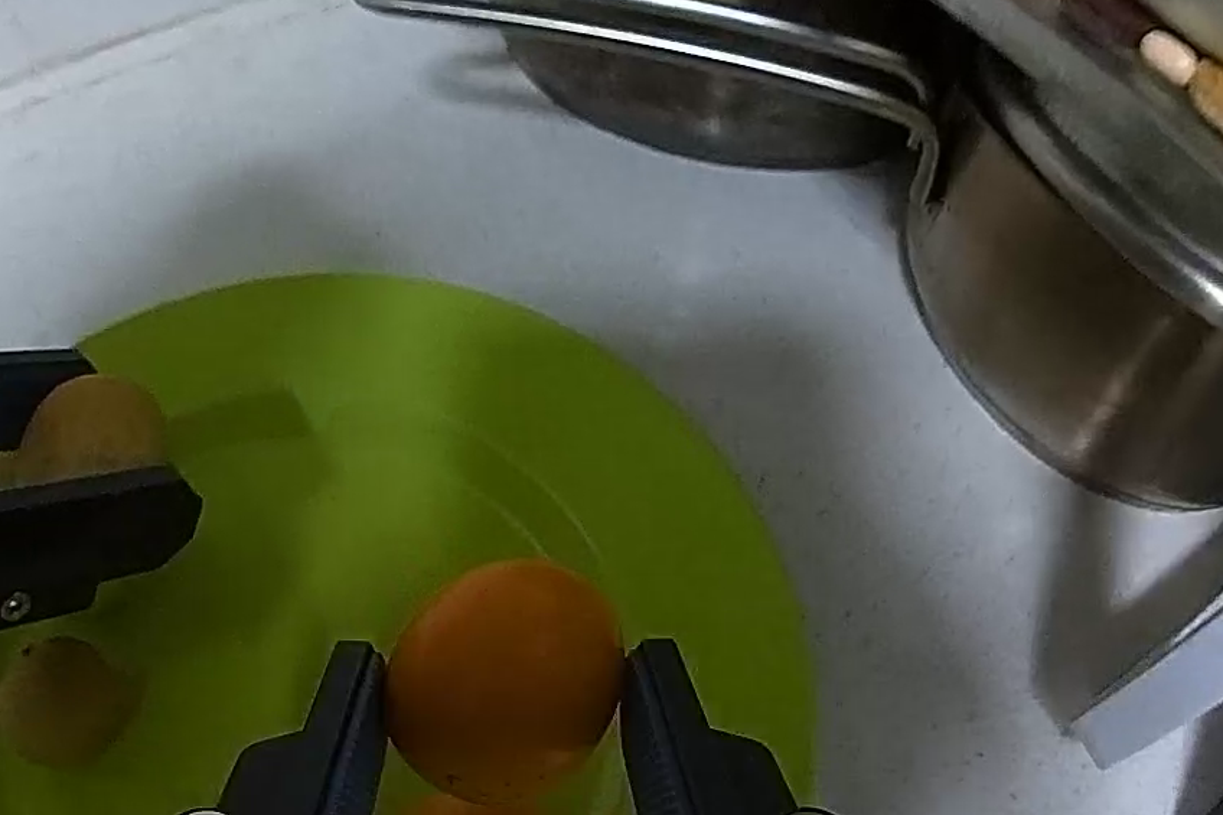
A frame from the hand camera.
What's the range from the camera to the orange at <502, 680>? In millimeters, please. approx. 109 mm
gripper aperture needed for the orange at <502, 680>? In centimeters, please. approx. 3.4 cm
